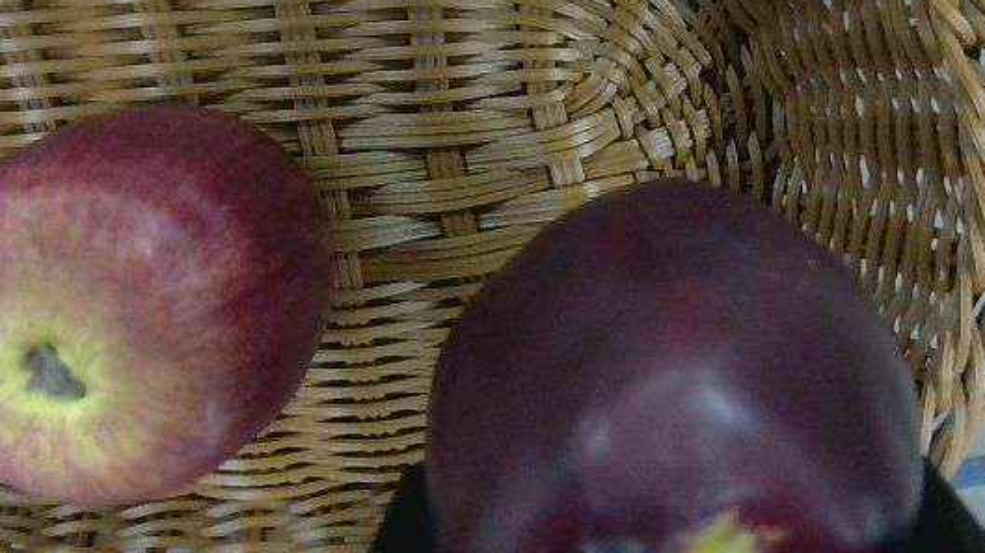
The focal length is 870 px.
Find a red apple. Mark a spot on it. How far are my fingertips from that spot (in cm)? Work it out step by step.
Where the fingertips would meet: pixel (663, 492), depth: about 16.0 cm
Red apple: pixel (168, 237), depth: about 15.3 cm
Ahead = object depth - fingertip depth = 15.3 - 16.0 = -0.7 cm
Right of the fingertips: about -8.8 cm
Down from the fingertips: about -4.8 cm
Straight-line distance = sqrt(ahead^2 + right^2 + down^2) = sqrt((-0.7)^2 + (-8.8)^2 + (-4.8)^2) = 10.0 cm
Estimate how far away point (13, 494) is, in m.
0.229
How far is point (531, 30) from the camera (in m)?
0.218
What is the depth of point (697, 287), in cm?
12.0
